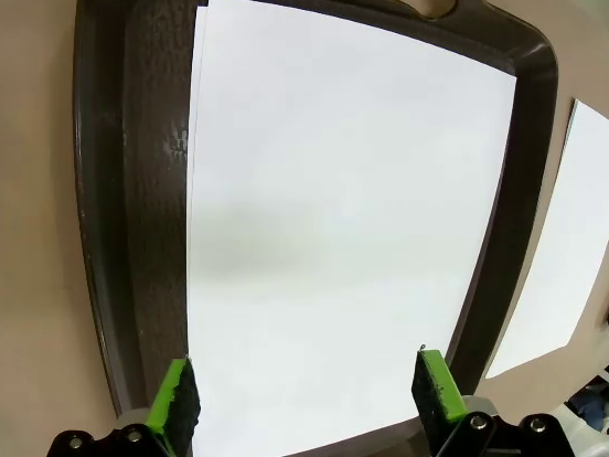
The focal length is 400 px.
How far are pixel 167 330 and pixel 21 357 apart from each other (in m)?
0.085

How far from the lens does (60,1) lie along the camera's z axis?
0.125 meters

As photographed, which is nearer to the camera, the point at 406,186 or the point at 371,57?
the point at 371,57

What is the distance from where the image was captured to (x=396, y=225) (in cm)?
24.2

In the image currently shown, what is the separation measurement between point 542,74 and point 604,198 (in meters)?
0.250

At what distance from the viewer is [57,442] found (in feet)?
0.255

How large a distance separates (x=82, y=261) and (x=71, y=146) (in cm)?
5.5

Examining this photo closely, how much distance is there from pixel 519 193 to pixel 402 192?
0.106m

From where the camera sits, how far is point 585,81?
0.962 ft

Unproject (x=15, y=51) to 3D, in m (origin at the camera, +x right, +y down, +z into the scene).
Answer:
(-0.119, -0.077, 0.124)

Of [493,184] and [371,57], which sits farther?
[493,184]

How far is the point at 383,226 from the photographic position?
23.7 centimetres

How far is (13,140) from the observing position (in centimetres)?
13.6

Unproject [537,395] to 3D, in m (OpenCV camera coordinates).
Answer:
(0.368, 0.254, 0.509)

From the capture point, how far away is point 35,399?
178 millimetres

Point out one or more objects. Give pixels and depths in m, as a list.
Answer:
- tray floor (148,190): 0.172 m

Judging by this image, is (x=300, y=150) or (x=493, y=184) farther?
(x=493, y=184)

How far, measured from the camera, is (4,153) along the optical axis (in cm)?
13.6
